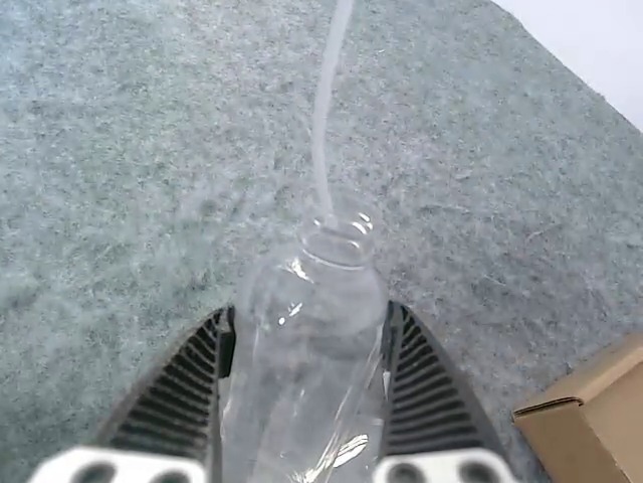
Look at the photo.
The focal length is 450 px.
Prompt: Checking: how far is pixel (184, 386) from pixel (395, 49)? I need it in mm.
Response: 360

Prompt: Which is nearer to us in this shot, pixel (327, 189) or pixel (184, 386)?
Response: pixel (184, 386)

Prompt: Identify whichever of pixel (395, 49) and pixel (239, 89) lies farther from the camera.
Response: pixel (395, 49)

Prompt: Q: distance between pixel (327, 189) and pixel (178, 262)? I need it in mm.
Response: 103

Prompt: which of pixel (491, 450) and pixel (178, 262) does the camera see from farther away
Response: pixel (178, 262)

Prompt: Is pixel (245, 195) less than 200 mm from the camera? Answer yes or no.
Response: No

